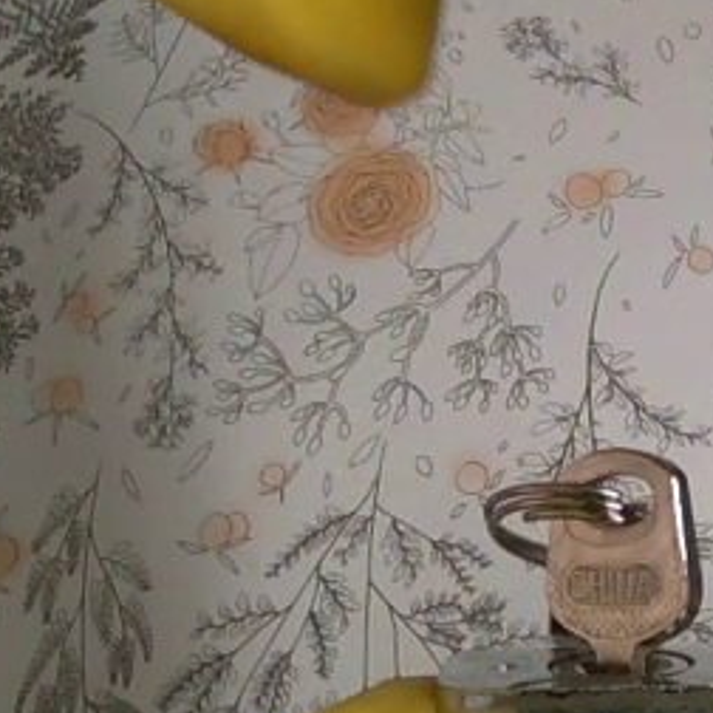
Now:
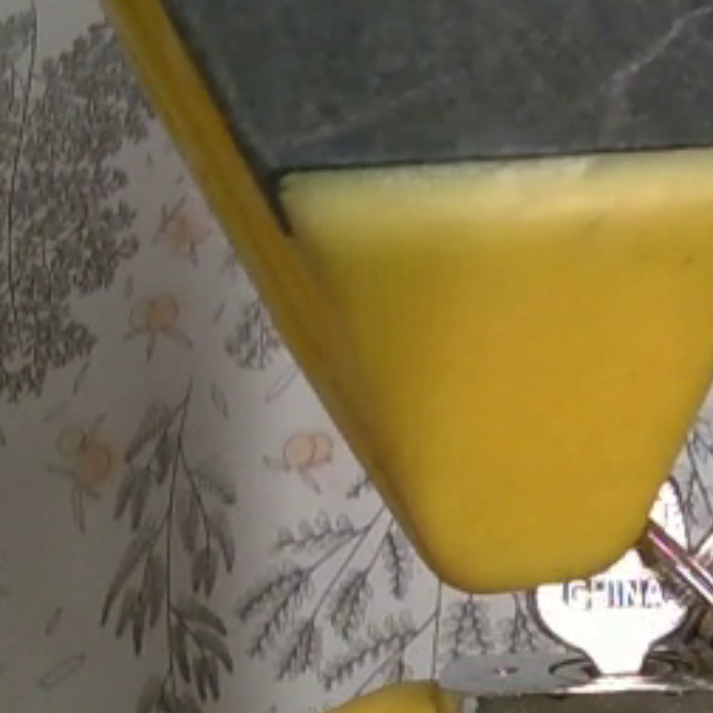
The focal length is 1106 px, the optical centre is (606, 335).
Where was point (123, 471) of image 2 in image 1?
[30, 562]
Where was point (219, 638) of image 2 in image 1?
out of view
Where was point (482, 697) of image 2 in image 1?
on the gripper
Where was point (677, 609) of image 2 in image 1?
moved
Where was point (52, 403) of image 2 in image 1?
out of view
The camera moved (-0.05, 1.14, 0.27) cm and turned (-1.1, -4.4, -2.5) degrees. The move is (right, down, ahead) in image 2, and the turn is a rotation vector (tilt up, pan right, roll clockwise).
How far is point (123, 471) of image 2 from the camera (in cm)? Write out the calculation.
In image 1: (30, 562)
Lens distortion: small
With the camera's turn undone = (30, 562) rotated by (1.1, 4.4, 2.5) degrees = (127, 510)
Parallax in y = 510 - 471 = 39 px
Pixels from centre = 510 - 335 = 175 px
Depth = (focal length * move down - pixels from centre * move ahead) / parallax = (1106 * 1.14 - 175 * 0.27) / 39 = (1260.84 - 47.25) / 39 = 1213.59 / 39 = 31.1 cm
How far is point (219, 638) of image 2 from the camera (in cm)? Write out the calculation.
In image 1: out of view, so can't triangulate
Depth: about 27.8 cm
